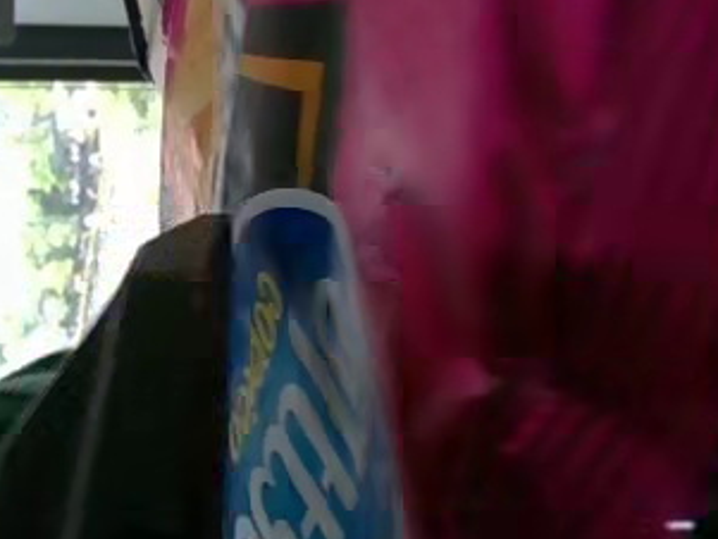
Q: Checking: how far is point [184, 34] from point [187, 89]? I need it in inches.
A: 0.4
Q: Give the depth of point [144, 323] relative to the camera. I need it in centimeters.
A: 8.5
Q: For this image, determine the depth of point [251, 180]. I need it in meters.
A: 0.106
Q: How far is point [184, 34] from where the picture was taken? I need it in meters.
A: 0.173
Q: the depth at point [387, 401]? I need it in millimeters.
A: 81
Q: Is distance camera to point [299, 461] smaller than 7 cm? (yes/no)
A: no
